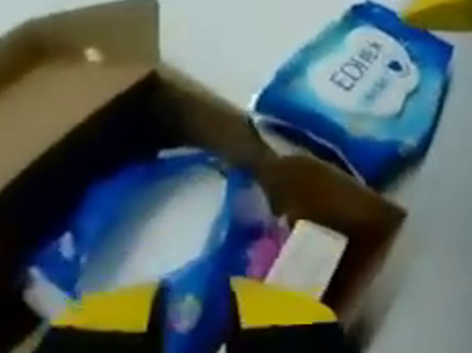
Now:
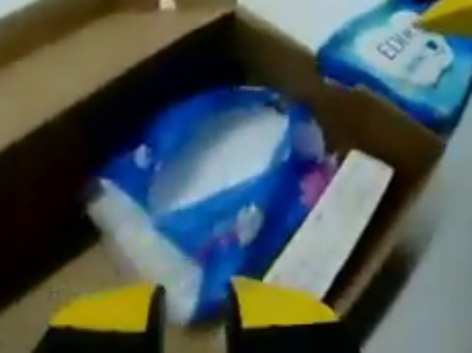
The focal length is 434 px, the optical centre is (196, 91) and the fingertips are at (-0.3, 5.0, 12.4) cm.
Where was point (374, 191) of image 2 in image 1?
[330, 260]
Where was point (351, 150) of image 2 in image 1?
[300, 219]
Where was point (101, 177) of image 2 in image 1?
[33, 265]
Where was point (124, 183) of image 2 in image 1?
[52, 274]
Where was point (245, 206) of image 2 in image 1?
[181, 295]
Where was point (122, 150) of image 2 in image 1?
[49, 237]
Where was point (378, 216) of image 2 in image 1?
[339, 280]
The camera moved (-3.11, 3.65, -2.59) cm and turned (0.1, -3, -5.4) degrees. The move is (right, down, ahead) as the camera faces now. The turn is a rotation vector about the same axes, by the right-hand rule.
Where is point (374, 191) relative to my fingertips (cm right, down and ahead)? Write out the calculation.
Same point in image 1: (330, 260)
Lens distortion: too large to triangulate
Depth ≈ 20.8 cm
Right of the camera ≈ 9.2 cm
Down from the camera ≈ 5.2 cm
From the fingertips = (right, down, depth) - fingertips = (9.2, 5.2, 20.8) - (-0.3, 5.0, 12.4) = (9.5, 0.2, 8.4) cm
Between the fingers? no
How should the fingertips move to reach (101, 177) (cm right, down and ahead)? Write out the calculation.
Same point in image 1: (33, 265)
Lens distortion: too large to triangulate
Depth ≈ 23.5 cm
Right of the camera ≈ -5.3 cm
Down from the camera ≈ 4.8 cm
From the fingertips = (right, down, depth) - fingertips = (-5.3, 4.8, 23.5) - (-0.3, 5.0, 12.4) = (-5.0, -0.2, 11.1) cm
Between the fingers? no
